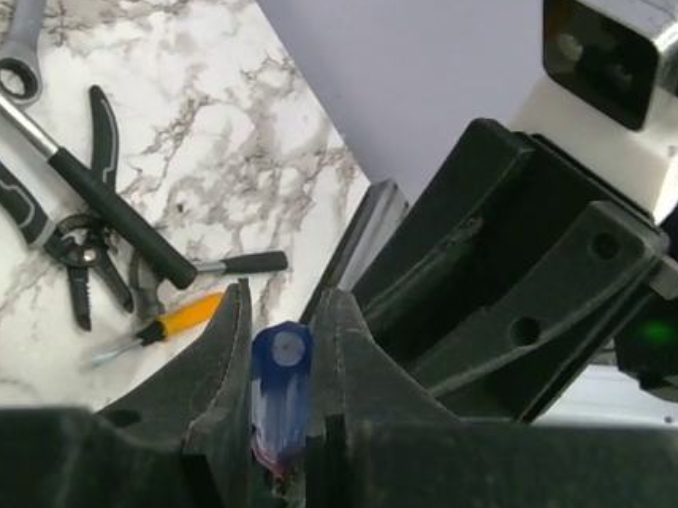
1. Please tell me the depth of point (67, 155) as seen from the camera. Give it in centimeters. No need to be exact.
roughly 39 centimeters
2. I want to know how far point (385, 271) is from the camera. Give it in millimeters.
roughly 196 millimeters
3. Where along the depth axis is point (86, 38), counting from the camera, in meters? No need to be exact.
roughly 0.45 meters
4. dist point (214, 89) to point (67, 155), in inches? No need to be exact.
roughly 8 inches
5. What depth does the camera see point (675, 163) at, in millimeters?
roughly 180 millimeters
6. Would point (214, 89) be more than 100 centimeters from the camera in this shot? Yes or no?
no
